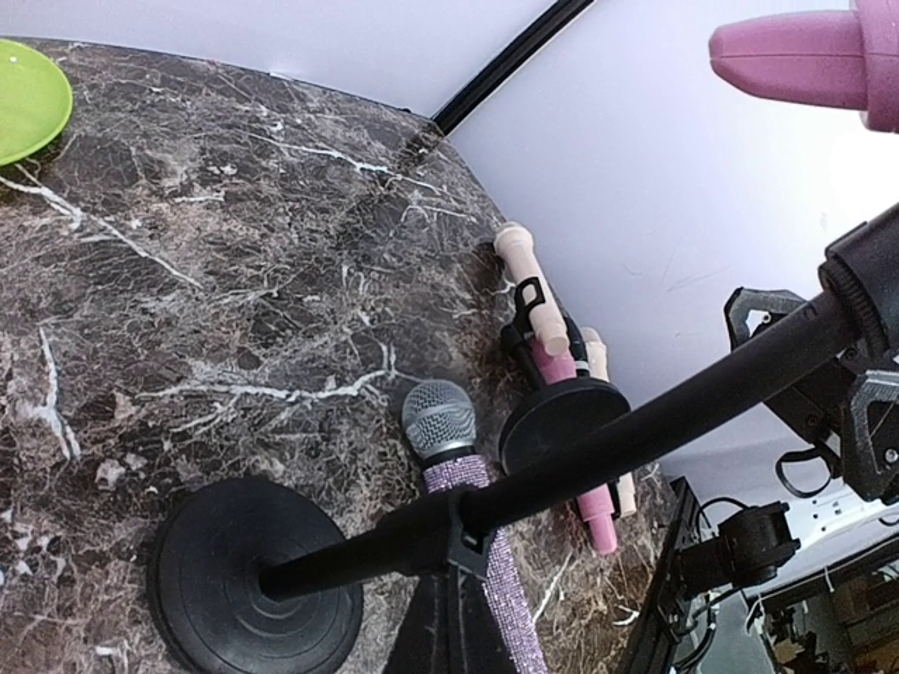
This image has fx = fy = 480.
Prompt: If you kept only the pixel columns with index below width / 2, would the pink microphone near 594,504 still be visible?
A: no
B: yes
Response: A

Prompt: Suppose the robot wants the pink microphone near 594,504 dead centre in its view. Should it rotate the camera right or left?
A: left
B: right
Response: B

